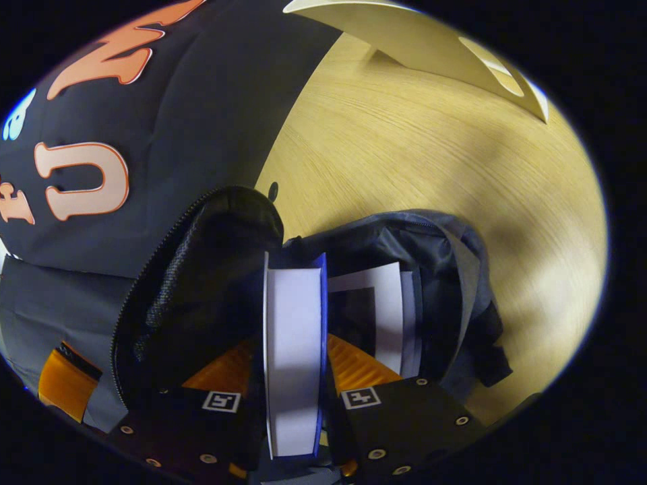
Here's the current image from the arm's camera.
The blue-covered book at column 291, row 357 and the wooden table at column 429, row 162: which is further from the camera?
The wooden table
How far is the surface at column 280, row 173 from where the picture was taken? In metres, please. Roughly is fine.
Around 0.49 metres
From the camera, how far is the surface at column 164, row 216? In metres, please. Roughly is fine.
Around 0.52 metres
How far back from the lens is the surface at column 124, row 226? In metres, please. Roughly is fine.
Around 0.45 metres
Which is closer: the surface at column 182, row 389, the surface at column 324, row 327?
The surface at column 182, row 389
